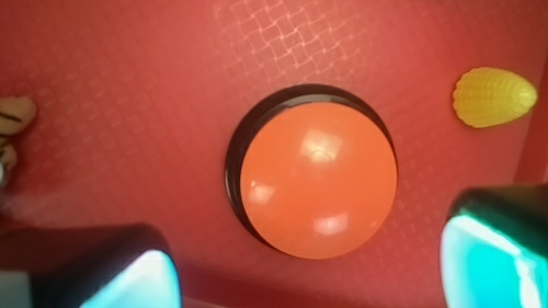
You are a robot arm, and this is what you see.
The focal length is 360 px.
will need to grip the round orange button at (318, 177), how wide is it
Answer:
67 mm
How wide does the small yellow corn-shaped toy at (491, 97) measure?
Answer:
28 mm
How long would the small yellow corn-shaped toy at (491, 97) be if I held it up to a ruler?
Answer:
42 mm
